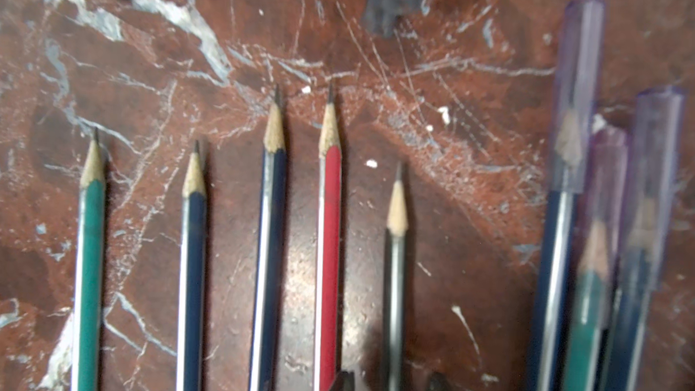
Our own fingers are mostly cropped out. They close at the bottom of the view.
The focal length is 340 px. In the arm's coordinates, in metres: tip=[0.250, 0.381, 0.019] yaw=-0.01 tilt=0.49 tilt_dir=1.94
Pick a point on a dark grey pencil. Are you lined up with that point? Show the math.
Dark grey pencil: pixel (393, 297)
Where the gripper would land: (394, 375)
Offset right in the image ≈ -0.001 m
Offset up in the image ≈ 0.022 m
Image right, in the arm's axes = (cos(yaw), sin(yaw)) = (cos(-0.01), sin(-0.01)) = (1.000, -0.010)
Image up, in the arm's axes = (-sin(yaw), cos(yaw)) = (0.010, 1.000)
Move = offset right × image right + offset up × image up = -0.001 × (1.000, -0.010) + 0.022 × (0.010, 1.000) = (-0.001, 0.022) m
New position = tip + move = (0.250, 0.381) + (-0.001, 0.022) = (0.249, 0.403) m
Length of the move = √((-0.001)² + 0.022²) = 0.022 m
Lined up (within 0.02 m)? 0.022 ≥ 0.02, so no
